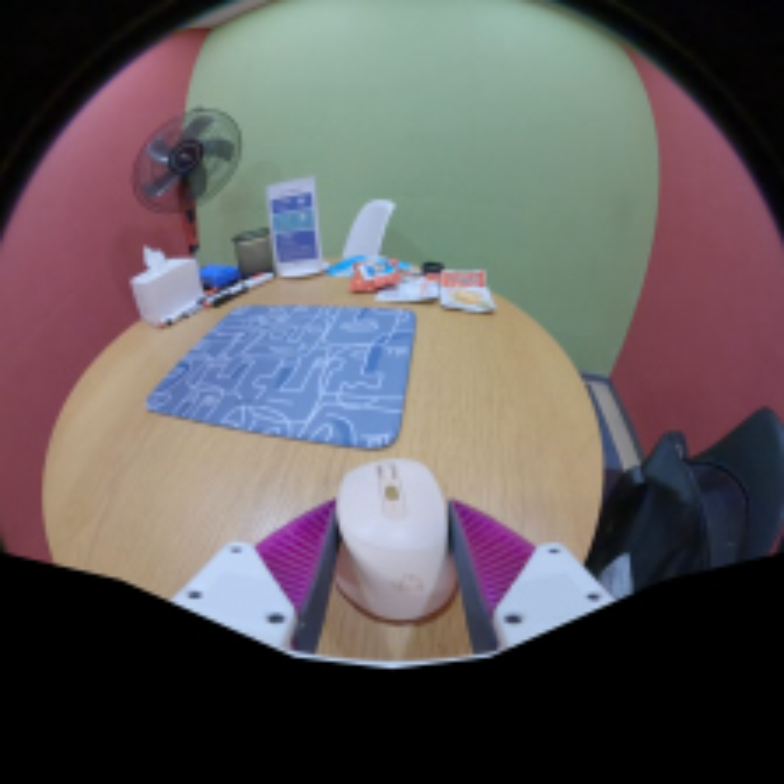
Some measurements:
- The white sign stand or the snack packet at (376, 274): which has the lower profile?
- the snack packet
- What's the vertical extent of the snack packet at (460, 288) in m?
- about 0.024 m
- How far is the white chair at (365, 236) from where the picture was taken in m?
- about 0.933 m
